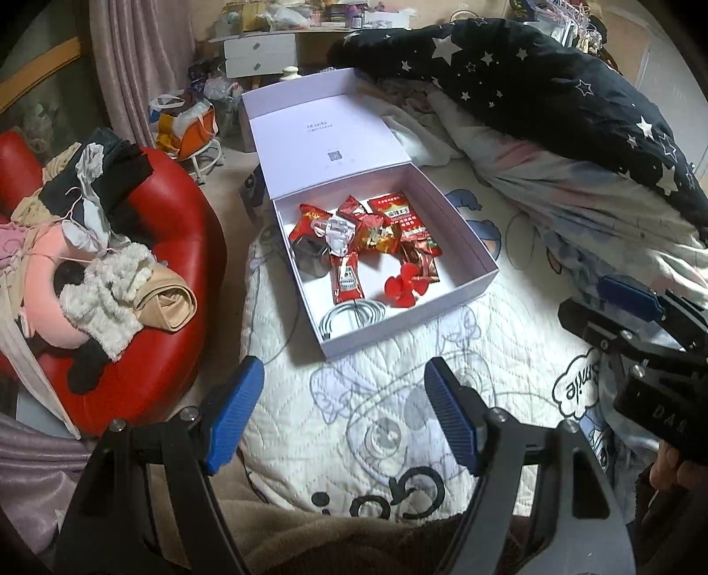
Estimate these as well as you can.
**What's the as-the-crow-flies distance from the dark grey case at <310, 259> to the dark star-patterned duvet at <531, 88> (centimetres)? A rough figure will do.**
The 3D distance between the dark grey case at <310, 259> and the dark star-patterned duvet at <531, 88> comes to 39 cm.

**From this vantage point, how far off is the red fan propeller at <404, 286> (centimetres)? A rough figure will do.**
Relative to the camera, the red fan propeller at <404, 286> sits at a depth of 31 cm.

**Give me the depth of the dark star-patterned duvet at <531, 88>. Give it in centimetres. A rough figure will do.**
The z-distance from the camera to the dark star-patterned duvet at <531, 88> is 23 cm.

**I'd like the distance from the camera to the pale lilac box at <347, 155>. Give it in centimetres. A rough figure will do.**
The distance between the lens and the pale lilac box at <347, 155> is 37 cm.

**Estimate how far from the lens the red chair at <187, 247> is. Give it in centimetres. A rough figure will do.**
The camera is separated from the red chair at <187, 247> by 55 cm.

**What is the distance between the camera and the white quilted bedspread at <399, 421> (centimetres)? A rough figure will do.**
The distance from the camera to the white quilted bedspread at <399, 421> is 25 cm.

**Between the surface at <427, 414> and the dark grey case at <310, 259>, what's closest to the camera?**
Of the surface at <427, 414> and the dark grey case at <310, 259>, the camera is closer to the surface at <427, 414>.

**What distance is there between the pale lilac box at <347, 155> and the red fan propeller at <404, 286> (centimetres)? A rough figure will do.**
The actual distance between the pale lilac box at <347, 155> and the red fan propeller at <404, 286> is close to 22 cm.

